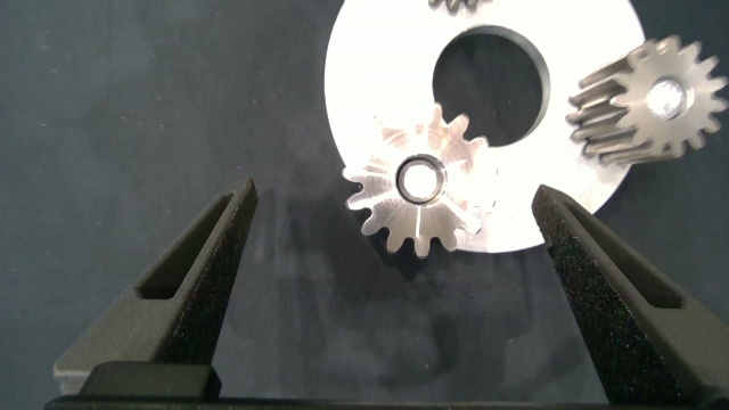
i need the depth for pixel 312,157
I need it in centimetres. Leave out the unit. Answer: 15
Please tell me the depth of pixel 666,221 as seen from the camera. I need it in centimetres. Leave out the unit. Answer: 17
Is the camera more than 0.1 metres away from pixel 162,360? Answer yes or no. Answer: no
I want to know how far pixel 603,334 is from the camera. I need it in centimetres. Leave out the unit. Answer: 9
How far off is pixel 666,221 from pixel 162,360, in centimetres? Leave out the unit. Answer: 20
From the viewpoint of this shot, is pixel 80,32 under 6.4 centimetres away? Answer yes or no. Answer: no
